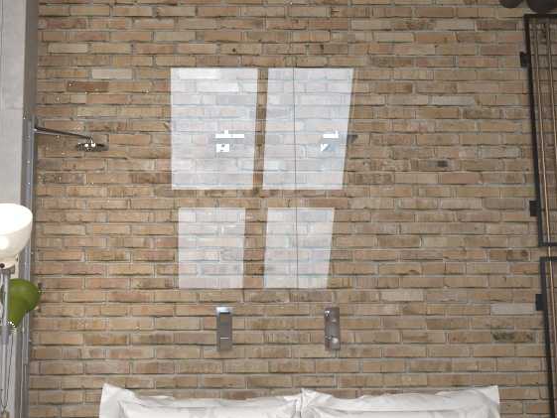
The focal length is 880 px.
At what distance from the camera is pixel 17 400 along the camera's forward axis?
155 inches

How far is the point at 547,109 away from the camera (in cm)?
436

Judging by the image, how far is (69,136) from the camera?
4098mm

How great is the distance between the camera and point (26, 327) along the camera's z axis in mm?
3981

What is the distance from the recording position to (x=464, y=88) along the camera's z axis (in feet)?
14.2

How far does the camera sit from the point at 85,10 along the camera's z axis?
4.18m

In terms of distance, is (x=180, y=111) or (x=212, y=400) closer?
(x=212, y=400)

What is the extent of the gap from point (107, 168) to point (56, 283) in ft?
1.92

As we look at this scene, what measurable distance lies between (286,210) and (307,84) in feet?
2.04

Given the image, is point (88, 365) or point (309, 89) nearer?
point (88, 365)

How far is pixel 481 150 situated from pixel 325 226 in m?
0.84

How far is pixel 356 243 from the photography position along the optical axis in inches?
165

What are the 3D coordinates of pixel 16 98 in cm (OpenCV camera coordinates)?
(-125, -52, 409)

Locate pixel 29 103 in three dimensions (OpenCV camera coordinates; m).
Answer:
(-1.19, -0.50, 4.10)

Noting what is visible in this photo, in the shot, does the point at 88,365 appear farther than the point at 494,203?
No

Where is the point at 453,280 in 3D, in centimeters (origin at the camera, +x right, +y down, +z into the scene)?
(81, 33, 422)

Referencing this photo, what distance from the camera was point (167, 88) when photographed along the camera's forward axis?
13.7ft

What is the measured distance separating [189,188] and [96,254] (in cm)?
53

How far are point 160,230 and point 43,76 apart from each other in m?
0.93

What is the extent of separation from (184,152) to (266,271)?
0.68m

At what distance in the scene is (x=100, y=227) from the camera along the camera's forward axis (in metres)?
4.07
